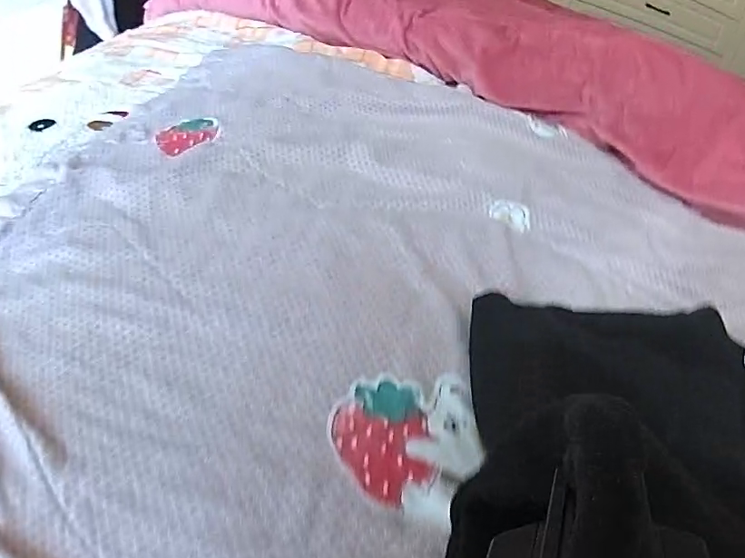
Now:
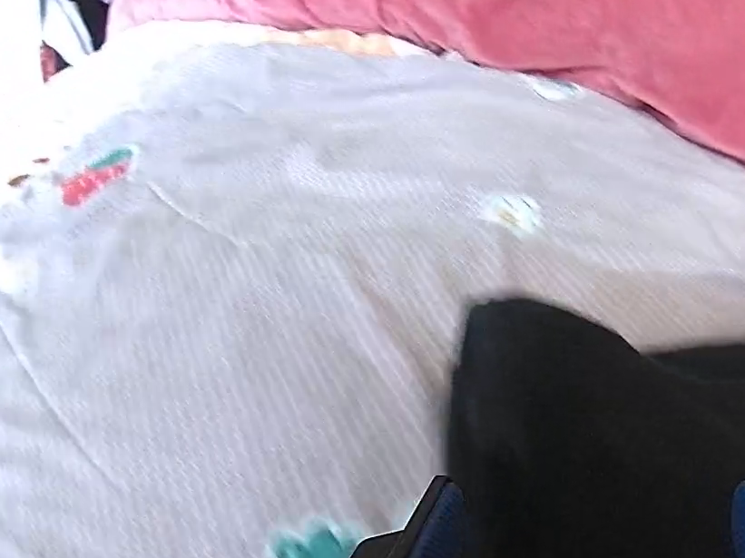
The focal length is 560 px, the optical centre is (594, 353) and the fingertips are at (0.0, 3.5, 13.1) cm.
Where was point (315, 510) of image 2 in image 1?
[383, 371]
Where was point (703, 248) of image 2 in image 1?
[645, 256]
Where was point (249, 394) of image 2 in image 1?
[337, 298]
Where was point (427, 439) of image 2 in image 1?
[457, 345]
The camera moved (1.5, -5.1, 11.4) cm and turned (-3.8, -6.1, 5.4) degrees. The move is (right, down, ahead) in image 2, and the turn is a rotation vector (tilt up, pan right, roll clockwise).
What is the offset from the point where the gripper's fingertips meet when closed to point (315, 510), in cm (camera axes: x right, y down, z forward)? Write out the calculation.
Same point in image 1: (383, 371)
Lens distortion: too large to triangulate
Estimated depth: about 16.0 cm
Right of the camera: about -9.1 cm
Down from the camera: about 5.1 cm
From the fingertips = (right, down, depth) - fingertips = (-9.1, 5.1, 16.0) - (0.0, 3.5, 13.1) = (-9.1, 1.6, 2.9) cm
Between the fingers? no
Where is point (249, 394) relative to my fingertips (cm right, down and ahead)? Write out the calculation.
Same point in image 1: (337, 298)
Lens distortion: too large to triangulate
Estimated depth: about 17.8 cm
Right of the camera: about -12.7 cm
Down from the camera: about 1.5 cm
From the fingertips = (right, down, depth) - fingertips = (-12.7, 1.5, 17.8) - (0.0, 3.5, 13.1) = (-12.7, -2.0, 4.7) cm
Between the fingers? no
